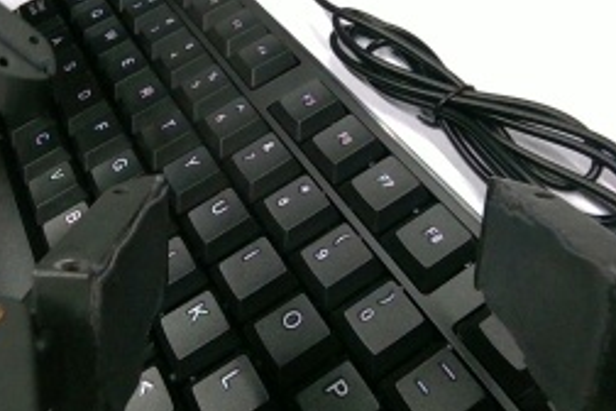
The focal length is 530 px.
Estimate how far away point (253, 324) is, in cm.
12.5
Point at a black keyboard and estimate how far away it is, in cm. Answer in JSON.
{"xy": [338, 355], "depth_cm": 11.9}
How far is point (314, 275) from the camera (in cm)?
12.8
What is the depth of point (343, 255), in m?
0.13
